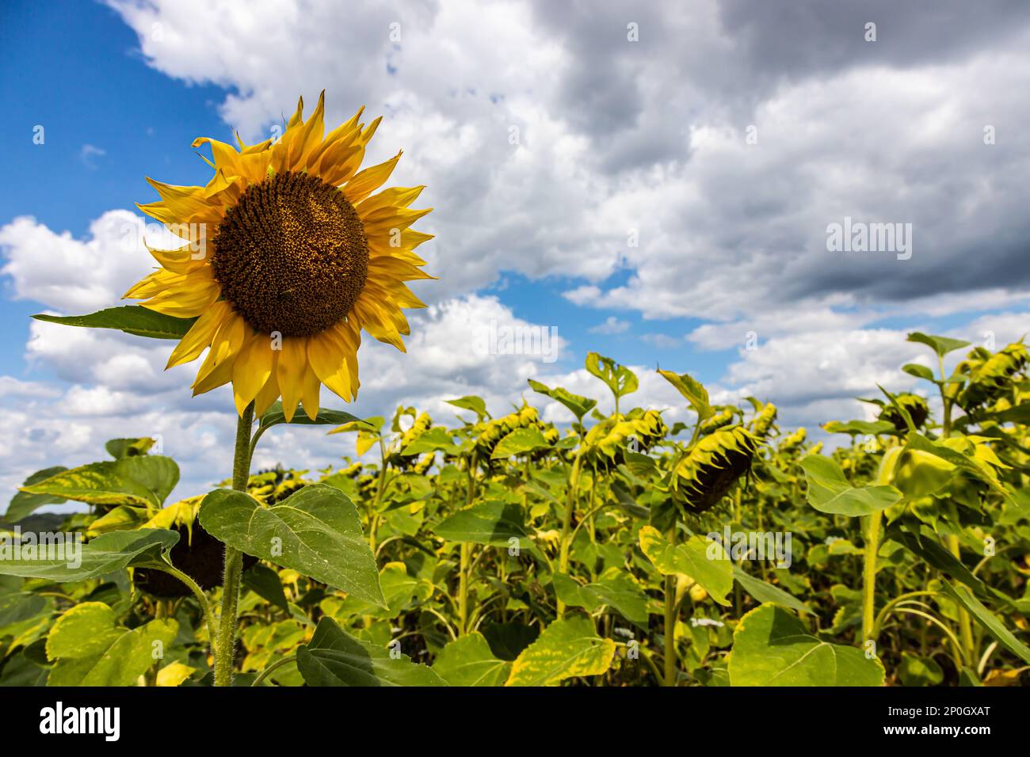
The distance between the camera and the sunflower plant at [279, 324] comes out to 0.714 m.
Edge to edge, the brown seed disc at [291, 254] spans 0.149 m.
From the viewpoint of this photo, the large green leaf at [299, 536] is 0.549 m away.
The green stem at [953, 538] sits 1.243 m from the camera.
